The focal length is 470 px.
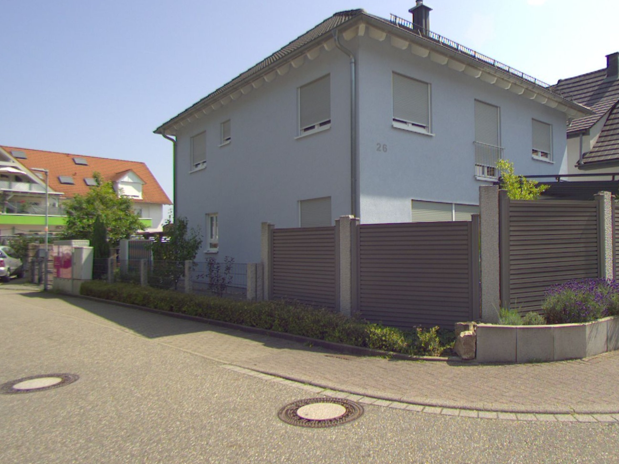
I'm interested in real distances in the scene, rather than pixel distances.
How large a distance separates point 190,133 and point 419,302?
13650 millimetres

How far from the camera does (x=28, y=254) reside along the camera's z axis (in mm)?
21688

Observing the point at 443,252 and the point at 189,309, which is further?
the point at 189,309

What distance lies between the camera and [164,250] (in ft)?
45.0

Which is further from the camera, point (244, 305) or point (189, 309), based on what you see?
point (189, 309)

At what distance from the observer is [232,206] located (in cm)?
1540

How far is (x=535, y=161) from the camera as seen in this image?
48.4 ft

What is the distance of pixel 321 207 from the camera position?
11.6 m

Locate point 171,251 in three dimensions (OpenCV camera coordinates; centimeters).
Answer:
(-381, 53, 1371)

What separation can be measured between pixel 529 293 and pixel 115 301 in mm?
10645

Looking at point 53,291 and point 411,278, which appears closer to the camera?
point 411,278

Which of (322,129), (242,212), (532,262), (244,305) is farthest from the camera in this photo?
(242,212)

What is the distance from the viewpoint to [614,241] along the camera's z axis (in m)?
7.10

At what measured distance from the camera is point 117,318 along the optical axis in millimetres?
10626

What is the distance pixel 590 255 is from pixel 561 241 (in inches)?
25.4

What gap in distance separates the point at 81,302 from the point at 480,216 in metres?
11.7

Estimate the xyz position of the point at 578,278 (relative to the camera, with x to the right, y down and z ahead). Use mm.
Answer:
(4076, 679, 6793)

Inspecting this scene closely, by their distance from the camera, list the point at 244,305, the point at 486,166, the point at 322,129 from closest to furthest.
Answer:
the point at 244,305 → the point at 322,129 → the point at 486,166

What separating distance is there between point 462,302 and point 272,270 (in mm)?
3977

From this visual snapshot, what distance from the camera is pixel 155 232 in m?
13.4

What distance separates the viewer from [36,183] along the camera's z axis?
49721 mm

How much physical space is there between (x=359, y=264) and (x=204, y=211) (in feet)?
35.1

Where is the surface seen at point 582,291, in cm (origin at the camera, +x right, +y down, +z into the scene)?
(354, 74, 583)
